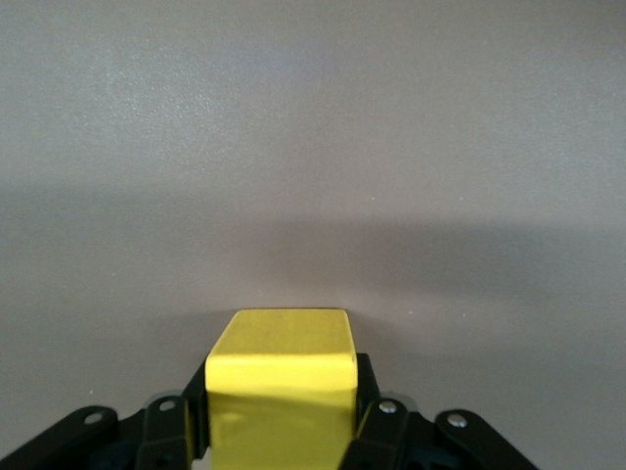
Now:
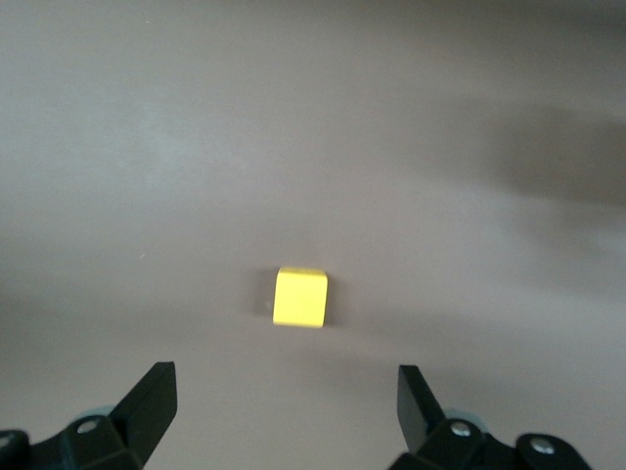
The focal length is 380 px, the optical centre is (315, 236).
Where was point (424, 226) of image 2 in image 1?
[596, 171]
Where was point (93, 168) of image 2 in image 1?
out of view
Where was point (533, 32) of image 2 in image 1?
out of view
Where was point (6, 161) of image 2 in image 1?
out of view
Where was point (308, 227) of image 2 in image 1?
[295, 202]
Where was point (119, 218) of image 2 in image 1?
out of view
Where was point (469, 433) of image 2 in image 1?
on the gripper
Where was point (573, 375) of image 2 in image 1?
out of view
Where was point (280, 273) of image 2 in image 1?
[219, 354]
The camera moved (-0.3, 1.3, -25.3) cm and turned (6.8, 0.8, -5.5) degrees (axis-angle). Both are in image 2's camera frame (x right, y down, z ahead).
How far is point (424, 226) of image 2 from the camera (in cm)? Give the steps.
In image 1: (596, 171)
Lens distortion: small
Corrected for the turn = (596, 171) rotated by (-6.8, -0.8, 5.5) degrees = (588, 243)
Disparity in x = 588 - 424 = 164 px
Pixels from centre = 588 - 315 = 273 px
Depth = (focal length * move right - pixels from centre * move ahead) / disparity = (380 * (-0.3) - 273 * (-25.3)) / 164 = (-114 - (-6906.9)) / 164 = 6792.9 / 164 = 41.4 cm
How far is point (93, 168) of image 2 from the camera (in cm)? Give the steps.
In image 1: out of view, so can't triangulate
Depth ≈ 41.4 cm
